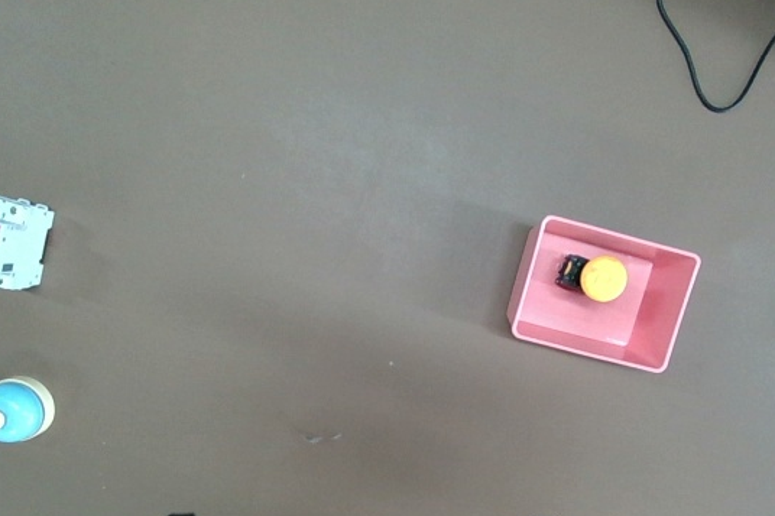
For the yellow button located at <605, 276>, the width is 0.038 m.
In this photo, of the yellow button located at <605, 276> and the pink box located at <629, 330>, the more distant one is the pink box.
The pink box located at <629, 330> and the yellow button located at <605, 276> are 0.117 m apart.
